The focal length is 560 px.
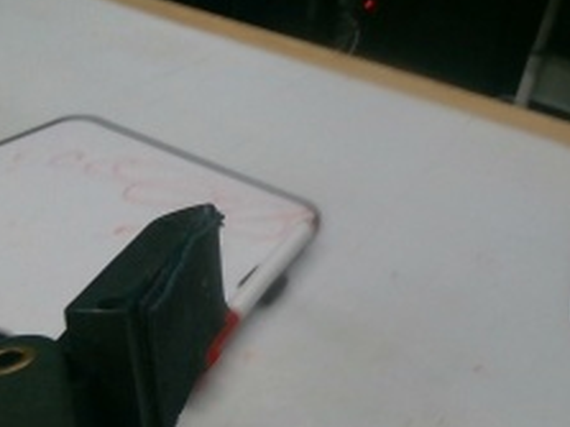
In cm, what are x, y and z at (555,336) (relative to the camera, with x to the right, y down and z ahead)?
(13.1, 5.9, 25.3)

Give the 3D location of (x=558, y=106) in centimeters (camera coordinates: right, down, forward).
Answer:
(83.2, -32.9, 160.5)

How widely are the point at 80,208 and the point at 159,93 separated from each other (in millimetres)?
164

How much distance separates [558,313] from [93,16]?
0.523m

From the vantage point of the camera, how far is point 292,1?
68.90 inches

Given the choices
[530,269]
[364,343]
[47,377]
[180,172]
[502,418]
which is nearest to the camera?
[47,377]

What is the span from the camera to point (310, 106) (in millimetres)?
449

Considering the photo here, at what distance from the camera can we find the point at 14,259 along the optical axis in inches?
11.00

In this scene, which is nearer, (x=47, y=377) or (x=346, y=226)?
(x=47, y=377)

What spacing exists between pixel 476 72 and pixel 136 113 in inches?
59.94

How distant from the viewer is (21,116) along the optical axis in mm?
408

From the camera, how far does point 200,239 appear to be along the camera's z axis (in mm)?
90

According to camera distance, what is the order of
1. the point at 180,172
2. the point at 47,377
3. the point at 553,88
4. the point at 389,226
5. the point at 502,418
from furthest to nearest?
the point at 553,88, the point at 180,172, the point at 389,226, the point at 502,418, the point at 47,377

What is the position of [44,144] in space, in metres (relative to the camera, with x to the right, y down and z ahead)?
(-0.149, -0.043, 0.370)

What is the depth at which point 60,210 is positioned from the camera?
1.029 feet

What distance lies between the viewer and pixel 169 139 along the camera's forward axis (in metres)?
0.391

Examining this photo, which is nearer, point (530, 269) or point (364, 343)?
point (364, 343)

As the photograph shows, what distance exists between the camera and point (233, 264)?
0.282 meters

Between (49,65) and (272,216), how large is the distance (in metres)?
0.275

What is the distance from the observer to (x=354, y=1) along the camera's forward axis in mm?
1846

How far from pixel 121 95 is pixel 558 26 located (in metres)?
1.456

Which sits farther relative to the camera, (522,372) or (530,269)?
(530,269)

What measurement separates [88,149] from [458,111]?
29.0 cm
